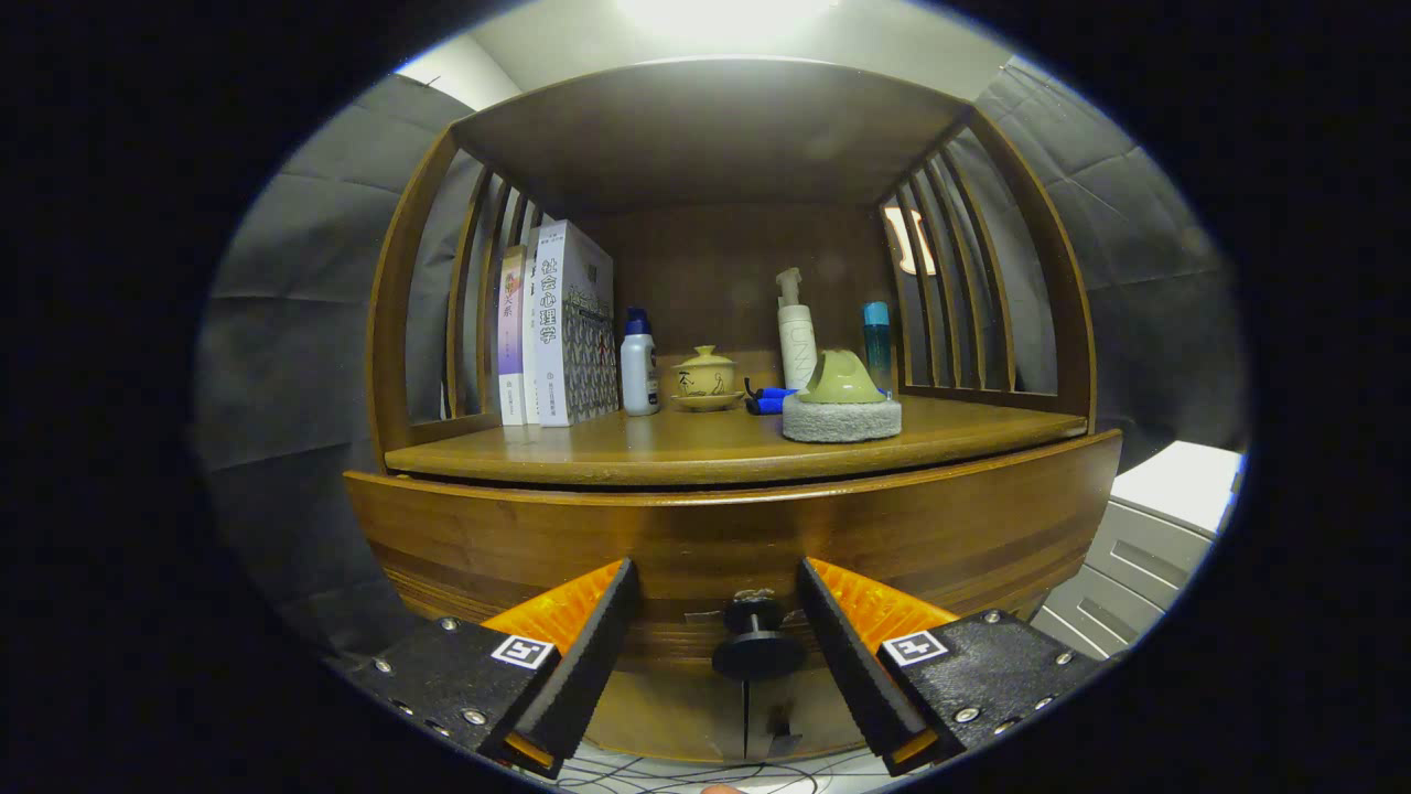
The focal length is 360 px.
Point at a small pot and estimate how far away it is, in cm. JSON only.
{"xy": [702, 373], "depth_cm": 40.0}
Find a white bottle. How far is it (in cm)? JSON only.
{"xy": [796, 321], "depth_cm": 43.7}
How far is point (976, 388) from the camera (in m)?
0.32
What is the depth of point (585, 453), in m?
0.20
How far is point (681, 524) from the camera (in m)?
0.14
